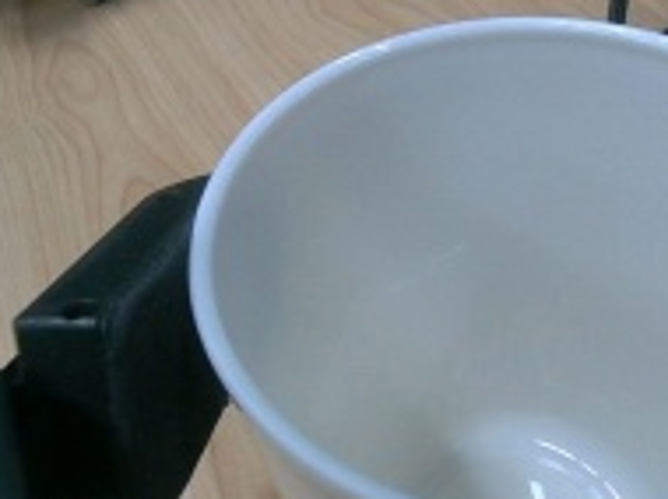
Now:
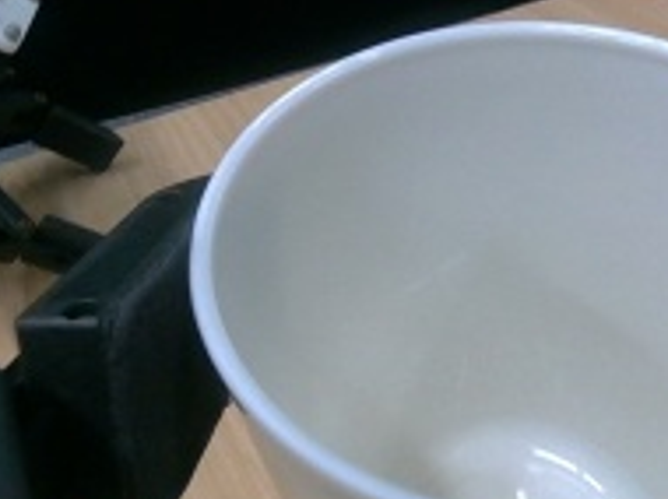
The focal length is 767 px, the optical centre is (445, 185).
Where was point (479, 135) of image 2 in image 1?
moved
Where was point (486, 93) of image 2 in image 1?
moved
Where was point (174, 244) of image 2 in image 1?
on the gripper
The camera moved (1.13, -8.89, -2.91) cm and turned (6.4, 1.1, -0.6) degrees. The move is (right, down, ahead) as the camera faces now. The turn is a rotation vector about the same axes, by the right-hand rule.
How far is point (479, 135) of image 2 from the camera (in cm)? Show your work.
Same point in image 1: it moved, so can't triangulate
Estimated depth ~ 11.3 cm
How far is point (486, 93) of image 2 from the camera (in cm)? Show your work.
Same point in image 1: it moved, so can't triangulate
Estimated depth ~ 10.8 cm
